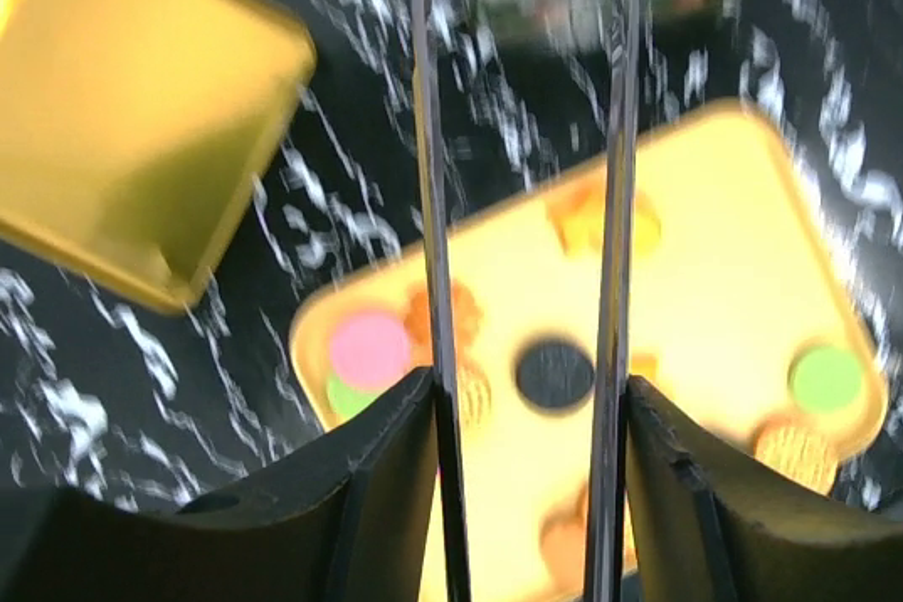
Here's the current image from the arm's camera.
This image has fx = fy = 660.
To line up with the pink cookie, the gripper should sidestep left.
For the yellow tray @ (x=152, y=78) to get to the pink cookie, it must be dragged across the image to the right.
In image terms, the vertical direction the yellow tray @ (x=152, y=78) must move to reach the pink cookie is down.
